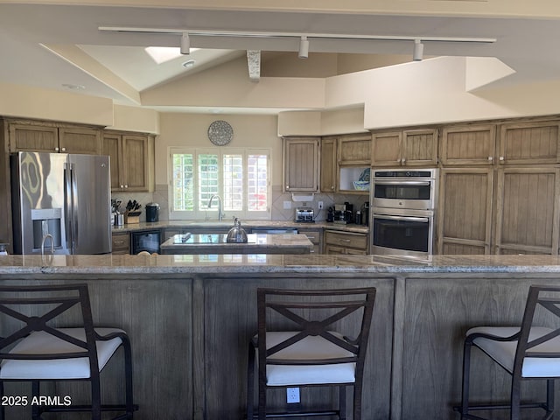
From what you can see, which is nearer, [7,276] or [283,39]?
[7,276]

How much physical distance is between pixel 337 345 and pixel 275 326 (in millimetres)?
533

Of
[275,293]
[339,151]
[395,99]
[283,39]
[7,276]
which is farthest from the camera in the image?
[339,151]

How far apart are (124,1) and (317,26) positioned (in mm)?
1040

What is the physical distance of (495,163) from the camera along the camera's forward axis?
3.91 metres

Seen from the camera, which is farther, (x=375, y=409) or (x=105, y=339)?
(x=375, y=409)

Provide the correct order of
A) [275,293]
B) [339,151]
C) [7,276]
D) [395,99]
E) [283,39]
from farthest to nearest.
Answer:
[339,151], [395,99], [283,39], [7,276], [275,293]

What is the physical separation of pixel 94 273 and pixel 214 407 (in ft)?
3.04

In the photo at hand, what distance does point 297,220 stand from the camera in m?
6.00

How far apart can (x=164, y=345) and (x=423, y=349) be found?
137 centimetres

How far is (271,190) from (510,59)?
3.83 metres

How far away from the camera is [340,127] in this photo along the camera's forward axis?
5539 millimetres

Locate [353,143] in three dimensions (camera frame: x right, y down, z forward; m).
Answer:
(1.00, -0.91, 5.46)

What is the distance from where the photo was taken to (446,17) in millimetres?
2143

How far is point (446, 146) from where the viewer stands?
4.29m

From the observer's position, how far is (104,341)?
5.90 ft

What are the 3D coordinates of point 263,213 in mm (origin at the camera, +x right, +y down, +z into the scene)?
(-254, 48, 6234)

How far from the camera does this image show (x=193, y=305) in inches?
79.7

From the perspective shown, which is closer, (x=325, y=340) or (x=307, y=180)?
(x=325, y=340)

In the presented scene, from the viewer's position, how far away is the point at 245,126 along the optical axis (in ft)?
20.0

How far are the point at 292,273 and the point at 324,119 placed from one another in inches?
162

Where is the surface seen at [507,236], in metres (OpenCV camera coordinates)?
(2.21, 0.26, 3.85)

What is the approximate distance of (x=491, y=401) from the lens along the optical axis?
215 cm
